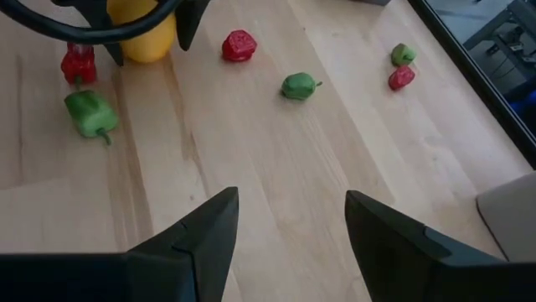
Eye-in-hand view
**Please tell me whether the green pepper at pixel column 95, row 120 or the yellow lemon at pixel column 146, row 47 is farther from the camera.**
yellow lemon

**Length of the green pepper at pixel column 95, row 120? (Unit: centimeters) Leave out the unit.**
4.4

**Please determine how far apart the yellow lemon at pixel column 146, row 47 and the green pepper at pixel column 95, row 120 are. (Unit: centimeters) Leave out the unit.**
8.1

